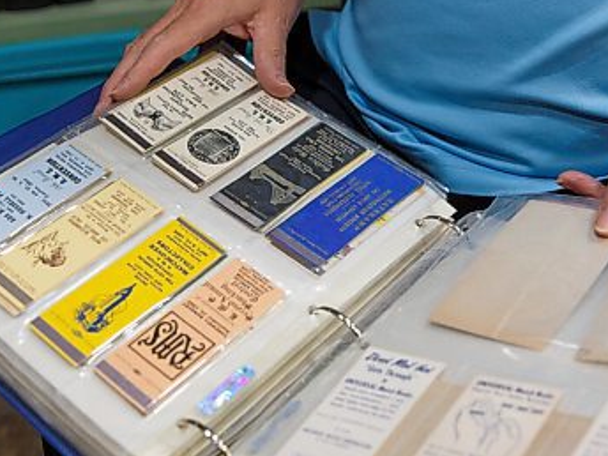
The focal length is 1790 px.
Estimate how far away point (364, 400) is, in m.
0.906
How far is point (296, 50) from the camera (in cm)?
123.2
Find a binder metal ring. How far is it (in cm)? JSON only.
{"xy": [211, 439], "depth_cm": 90.3}
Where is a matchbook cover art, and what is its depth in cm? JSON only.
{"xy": [126, 290], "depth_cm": 95.6}
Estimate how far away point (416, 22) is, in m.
1.098
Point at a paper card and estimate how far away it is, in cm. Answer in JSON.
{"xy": [529, 276], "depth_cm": 95.5}
